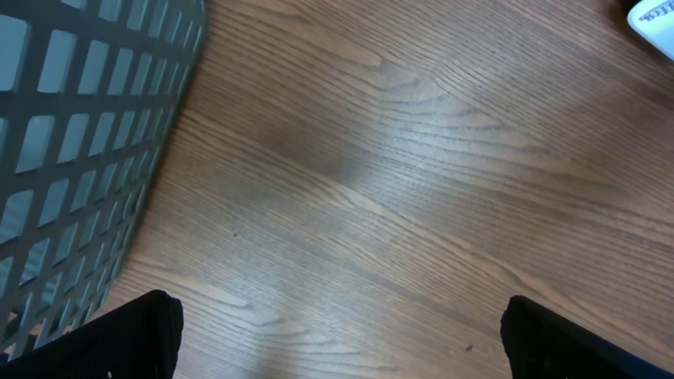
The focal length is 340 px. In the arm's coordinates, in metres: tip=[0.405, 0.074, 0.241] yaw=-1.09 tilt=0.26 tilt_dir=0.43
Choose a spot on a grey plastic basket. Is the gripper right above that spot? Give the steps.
Grey plastic basket: at (99, 54)
Going straight down, the gripper lands at: (335, 175)
Error right in the image ≈ -0.113 m
Error up in the image ≈ 0.082 m
Image right, in the arm's axes = (cos(yaw), sin(yaw)) = (cos(-1.09), sin(-1.09)) = (0.462, -0.887)
Image up, in the arm's axes = (-sin(yaw), cos(yaw)) = (0.887, 0.462)
Move = error right × image right + error up × image up = -0.113 × (0.462, -0.887) + 0.082 × (0.887, 0.462) = (0.021, 0.138) m
Goal = tip + move = (0.405, 0.074) + (0.021, 0.138) = (0.426, 0.212) m
Distance to move = √(0.021² + 0.138²) = 0.140 m
Lined up (within 0.02 m)? 0.140 ≥ 0.02, so no
